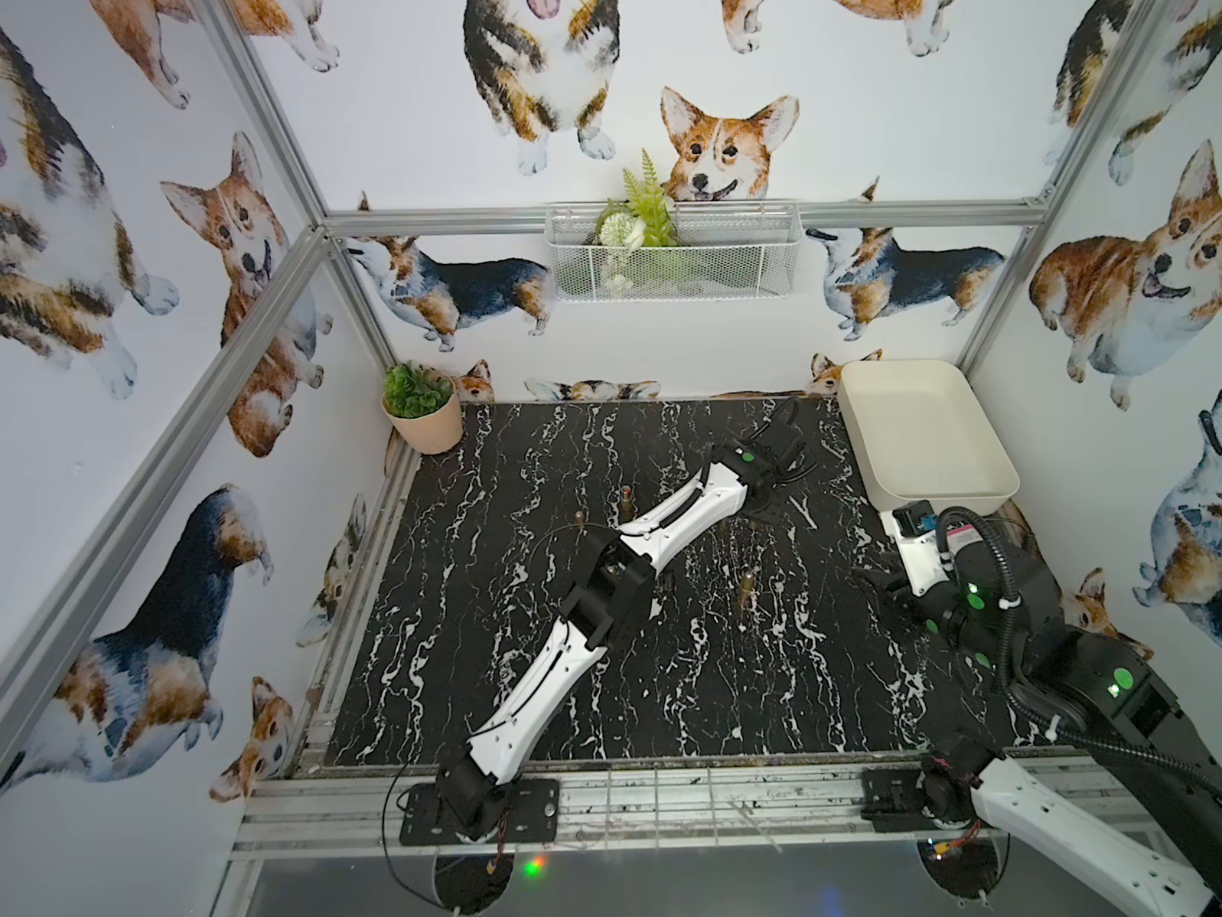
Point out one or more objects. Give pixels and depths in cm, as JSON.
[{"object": "potted green plant", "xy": [422, 404], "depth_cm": 105.8}, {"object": "white wire basket", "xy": [650, 250], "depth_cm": 85.6}, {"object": "green fern with white flower", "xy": [647, 219], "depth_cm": 83.3}]
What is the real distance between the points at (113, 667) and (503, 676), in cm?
44.8
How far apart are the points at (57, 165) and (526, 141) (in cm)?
53.1
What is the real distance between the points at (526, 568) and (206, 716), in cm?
45.2
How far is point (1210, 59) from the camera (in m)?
0.693
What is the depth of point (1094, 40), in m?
0.784
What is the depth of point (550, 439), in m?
1.177
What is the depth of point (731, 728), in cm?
82.1
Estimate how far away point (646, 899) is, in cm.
69.9
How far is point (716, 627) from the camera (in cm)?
91.8
